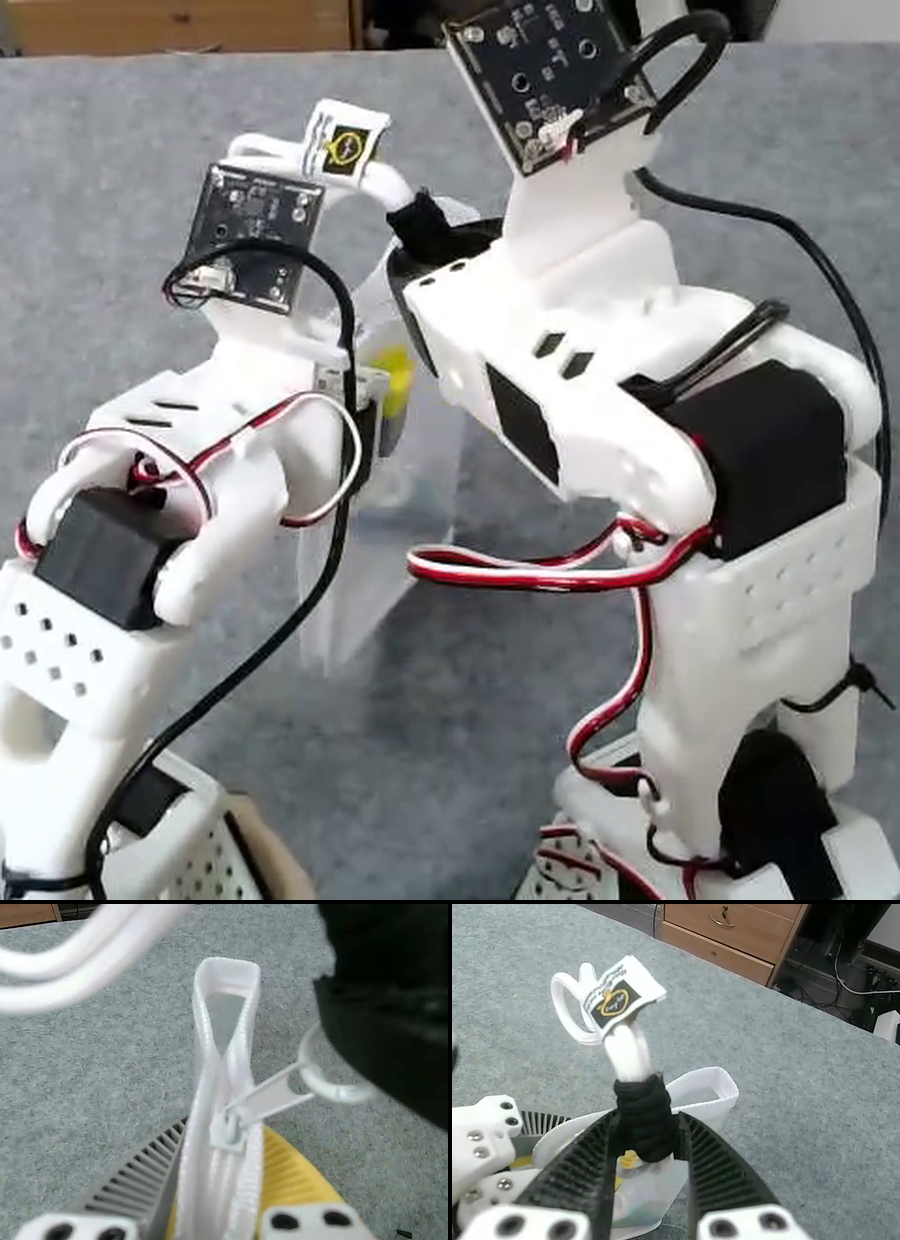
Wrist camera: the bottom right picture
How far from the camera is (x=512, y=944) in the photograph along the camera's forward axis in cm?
50.7

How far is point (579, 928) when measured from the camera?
1.734 ft

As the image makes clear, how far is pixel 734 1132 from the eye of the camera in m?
0.378

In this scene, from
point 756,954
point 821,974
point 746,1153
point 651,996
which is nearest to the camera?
point 651,996

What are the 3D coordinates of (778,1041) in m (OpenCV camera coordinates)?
(0.147, -0.037, 0.438)

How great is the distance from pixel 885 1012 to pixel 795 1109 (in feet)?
3.563

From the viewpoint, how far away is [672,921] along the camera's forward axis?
4.024ft

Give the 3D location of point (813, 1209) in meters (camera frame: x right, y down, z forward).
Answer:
(0.153, 0.152, 0.344)

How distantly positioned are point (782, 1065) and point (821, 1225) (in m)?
0.190

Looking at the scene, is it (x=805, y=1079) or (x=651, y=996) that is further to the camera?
(x=805, y=1079)

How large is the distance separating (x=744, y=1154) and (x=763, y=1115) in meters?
0.055

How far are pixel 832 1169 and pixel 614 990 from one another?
351mm

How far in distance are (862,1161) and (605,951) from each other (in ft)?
1.511

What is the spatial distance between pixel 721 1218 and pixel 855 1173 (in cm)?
35.8

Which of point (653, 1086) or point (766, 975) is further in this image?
point (766, 975)

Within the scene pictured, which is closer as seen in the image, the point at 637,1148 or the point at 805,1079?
the point at 637,1148

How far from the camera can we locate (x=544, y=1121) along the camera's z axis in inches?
6.55

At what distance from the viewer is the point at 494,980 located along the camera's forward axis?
0.472m

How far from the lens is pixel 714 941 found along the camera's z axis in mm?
1196

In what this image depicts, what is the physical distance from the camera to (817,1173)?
36.2 cm

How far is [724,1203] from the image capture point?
84 mm

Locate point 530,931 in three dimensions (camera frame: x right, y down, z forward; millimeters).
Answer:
(-230, -223, 521)

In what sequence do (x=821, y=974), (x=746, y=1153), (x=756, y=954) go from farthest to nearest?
(x=821, y=974) > (x=756, y=954) > (x=746, y=1153)
